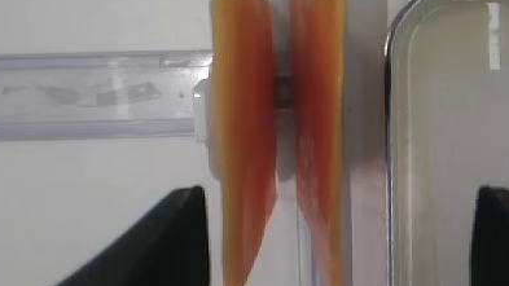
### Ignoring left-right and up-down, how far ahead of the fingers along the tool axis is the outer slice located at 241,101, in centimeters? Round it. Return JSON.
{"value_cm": 5}

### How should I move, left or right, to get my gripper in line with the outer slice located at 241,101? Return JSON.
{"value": "left"}

